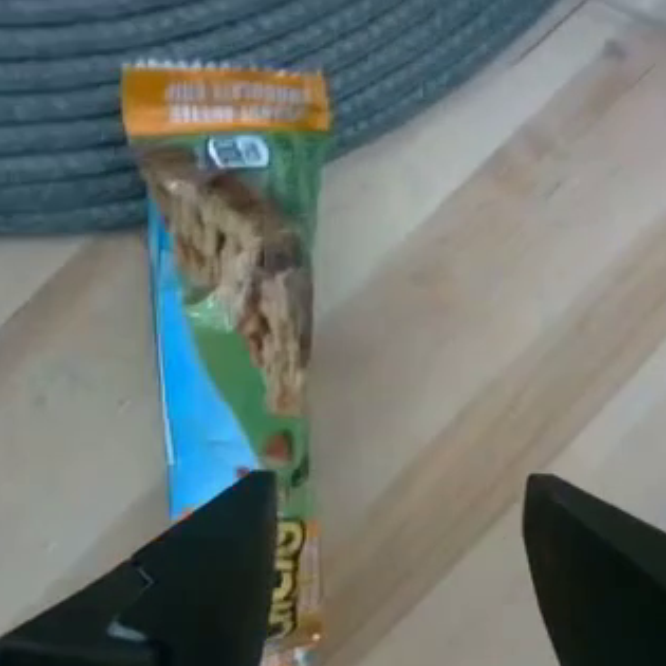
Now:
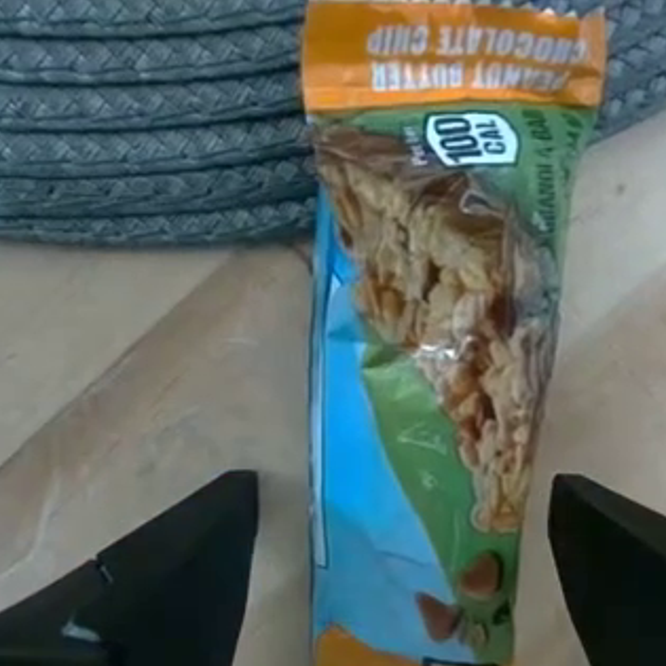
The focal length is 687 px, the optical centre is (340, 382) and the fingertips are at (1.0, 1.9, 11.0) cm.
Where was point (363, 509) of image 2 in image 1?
[195, 413]
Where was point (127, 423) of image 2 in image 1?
[21, 367]
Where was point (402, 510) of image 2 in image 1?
[219, 406]
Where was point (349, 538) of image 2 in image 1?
[188, 435]
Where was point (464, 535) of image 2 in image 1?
[261, 419]
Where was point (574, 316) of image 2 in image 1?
[344, 276]
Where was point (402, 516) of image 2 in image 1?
[220, 411]
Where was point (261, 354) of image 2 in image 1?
[117, 311]
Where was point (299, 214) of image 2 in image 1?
[136, 209]
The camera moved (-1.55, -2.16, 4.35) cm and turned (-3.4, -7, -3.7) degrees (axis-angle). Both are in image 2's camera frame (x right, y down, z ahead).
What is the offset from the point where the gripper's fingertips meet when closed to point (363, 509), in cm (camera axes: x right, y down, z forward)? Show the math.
Match in image 1: (195, 413)
Lens distortion: small
Corrected for the turn = (195, 413) rotated by (3.4, 7, 3.7) degrees = (281, 365)
Parallax in y = 365 - 509 = -144 px
Pixels from centre = 365 - 382 = -17 px
Depth = (focal length * move down - pixels from centre * move ahead) / parallax = (687 * (-2.16) - (-17) * 4.35) / (-144) = (-1483.92 - (-73.95)) / (-144) = -1409.97 / (-144) = 9.8 cm
Right of the camera = (x - centre x) * depth / focal length = (363 - 340) * 9.8 / 687 = 0.3 cm
Down from the camera = (y - centre y) * depth / focal length = (509 - 382) * 9.8 / 687 = 1.8 cm
From the fingertips = (right, down, depth) - fingertips = (0.3, 1.8, 9.8) - (1.0, 1.9, 11.0) = (-0.7, -0.1, -1.2) cm
Between the fingers? yes
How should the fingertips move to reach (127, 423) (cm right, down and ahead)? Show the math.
Match in image 1: (21, 367)
Lens distortion: small
Corrected for the turn = (21, 367) rotated by (3.4, 7, 3.7) degrees = (120, 311)
Parallax in y = 311 - 423 = -112 px
Pixels from centre = 311 - 382 = -71 px
Depth = (focal length * move down - pixels from centre * move ahead) / parallax = (687 * (-2.16) - (-71) * 4.35) / (-112) = (-1483.92 - (-308.85)) / (-112) = -1175.07 / (-112) = 10.5 cm
Right of the camera = (x - centre x) * depth / focal length = (127 - 340) * 10.5 / 687 = -3.3 cm
Down from the camera = (y - centre y) * depth / focal length = (423 - 382) * 10.5 / 687 = 0.6 cm
From the fingertips = (right, down, depth) - fingertips = (-3.3, 0.6, 10.5) - (1.0, 1.9, 11.0) = (-4.3, -1.3, -0.5) cm
Between the fingers? maybe
